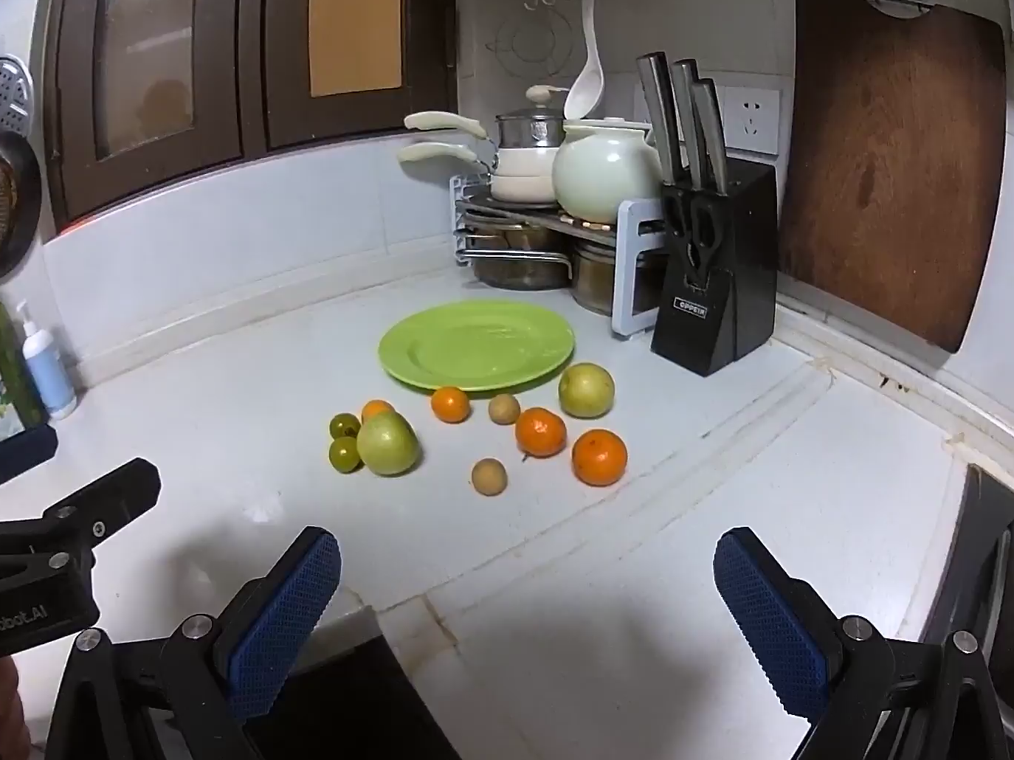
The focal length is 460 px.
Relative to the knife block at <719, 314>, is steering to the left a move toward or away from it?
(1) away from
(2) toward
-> (1)
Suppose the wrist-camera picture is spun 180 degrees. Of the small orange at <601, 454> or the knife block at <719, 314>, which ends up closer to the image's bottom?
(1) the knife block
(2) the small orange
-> (1)
